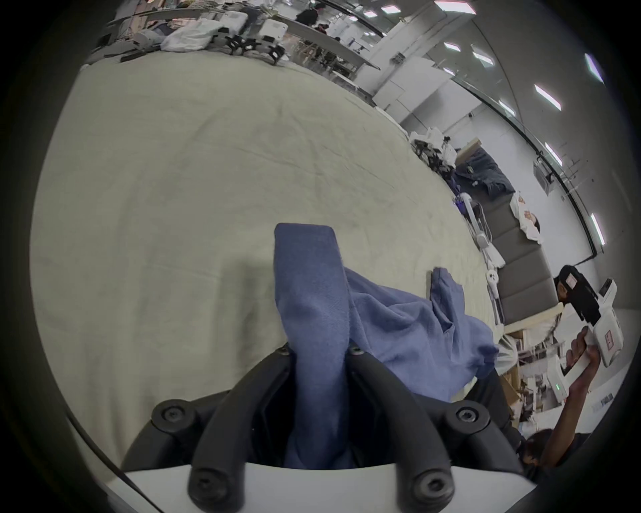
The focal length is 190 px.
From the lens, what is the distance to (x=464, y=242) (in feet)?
1.77

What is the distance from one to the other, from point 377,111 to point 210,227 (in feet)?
3.43

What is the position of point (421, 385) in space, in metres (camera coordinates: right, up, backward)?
(0.099, -0.127, -0.141)

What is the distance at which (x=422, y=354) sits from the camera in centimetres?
15.5

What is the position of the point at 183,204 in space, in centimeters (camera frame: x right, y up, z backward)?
(-10.3, 3.9, -11.3)

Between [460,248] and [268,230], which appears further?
[460,248]

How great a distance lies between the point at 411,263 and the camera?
249 mm

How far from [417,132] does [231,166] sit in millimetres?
3980

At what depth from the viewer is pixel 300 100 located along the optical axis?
1.030 feet

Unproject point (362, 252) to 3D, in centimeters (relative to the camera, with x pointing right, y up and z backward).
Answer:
(4.4, 0.4, -19.7)

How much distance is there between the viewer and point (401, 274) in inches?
8.77

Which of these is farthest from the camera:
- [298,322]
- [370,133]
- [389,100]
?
[389,100]

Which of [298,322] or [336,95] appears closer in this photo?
[298,322]

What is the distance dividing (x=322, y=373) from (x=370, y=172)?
0.31m

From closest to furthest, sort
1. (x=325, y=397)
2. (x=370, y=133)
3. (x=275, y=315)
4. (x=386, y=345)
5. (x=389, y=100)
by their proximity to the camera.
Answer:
(x=325, y=397) < (x=275, y=315) < (x=386, y=345) < (x=370, y=133) < (x=389, y=100)

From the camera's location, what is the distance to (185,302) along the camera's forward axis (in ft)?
0.30

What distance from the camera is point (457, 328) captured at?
20.4cm

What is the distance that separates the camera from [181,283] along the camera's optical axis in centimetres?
9.5

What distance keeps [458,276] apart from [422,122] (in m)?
3.85

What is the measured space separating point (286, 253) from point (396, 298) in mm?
122

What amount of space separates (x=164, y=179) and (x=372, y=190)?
0.875ft

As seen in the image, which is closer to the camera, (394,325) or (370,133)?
(394,325)

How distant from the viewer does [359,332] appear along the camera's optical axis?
0.12 metres
